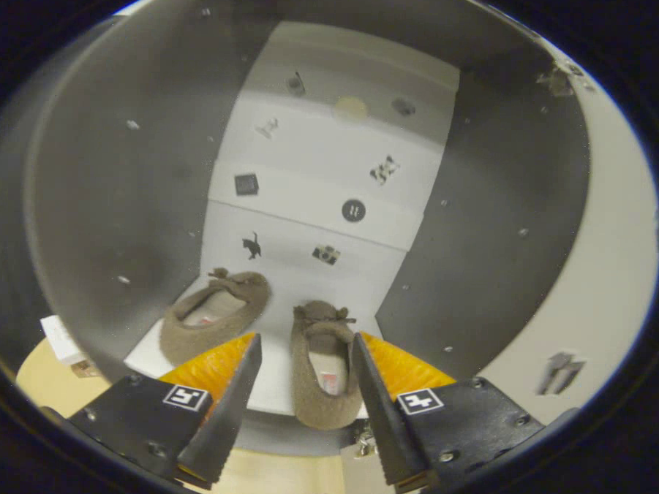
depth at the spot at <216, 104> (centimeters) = 23.5
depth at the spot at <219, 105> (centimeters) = 24.4
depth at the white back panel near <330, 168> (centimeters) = 33.8
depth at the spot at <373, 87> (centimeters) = 28.1
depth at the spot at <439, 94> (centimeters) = 28.1
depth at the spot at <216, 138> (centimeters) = 28.6
